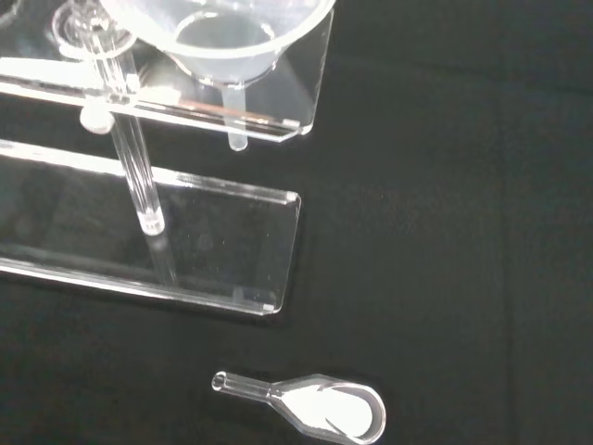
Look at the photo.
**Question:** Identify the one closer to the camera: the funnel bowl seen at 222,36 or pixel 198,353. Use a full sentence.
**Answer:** The nearer to the camera, of the funnel bowl seen at 222,36 and pixel 198,353, is the funnel bowl seen at 222,36.

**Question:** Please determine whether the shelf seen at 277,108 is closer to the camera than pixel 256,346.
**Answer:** Yes.

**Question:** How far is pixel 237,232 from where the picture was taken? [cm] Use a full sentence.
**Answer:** The camera sees pixel 237,232 at a depth of 40.8 cm.

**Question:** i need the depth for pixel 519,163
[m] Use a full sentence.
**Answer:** Pixel 519,163 has a depth from the camera of 0.465 m.

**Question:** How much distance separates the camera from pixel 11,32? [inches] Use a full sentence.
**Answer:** The distance between the lens and pixel 11,32 is 9.3 in.

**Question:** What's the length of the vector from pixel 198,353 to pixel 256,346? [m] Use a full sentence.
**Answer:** Measured point to point, pixel 198,353 and pixel 256,346 are 0.037 m apart.

